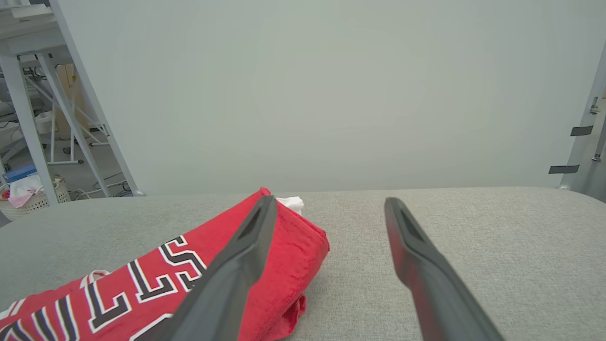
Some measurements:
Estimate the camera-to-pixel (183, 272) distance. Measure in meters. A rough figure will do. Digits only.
0.23

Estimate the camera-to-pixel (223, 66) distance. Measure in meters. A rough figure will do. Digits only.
0.63

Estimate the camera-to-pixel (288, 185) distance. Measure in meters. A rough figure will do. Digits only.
0.73

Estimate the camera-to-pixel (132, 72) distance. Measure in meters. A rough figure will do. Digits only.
0.69

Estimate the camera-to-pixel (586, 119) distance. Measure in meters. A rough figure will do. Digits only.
0.51

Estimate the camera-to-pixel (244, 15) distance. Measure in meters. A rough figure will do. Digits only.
0.58

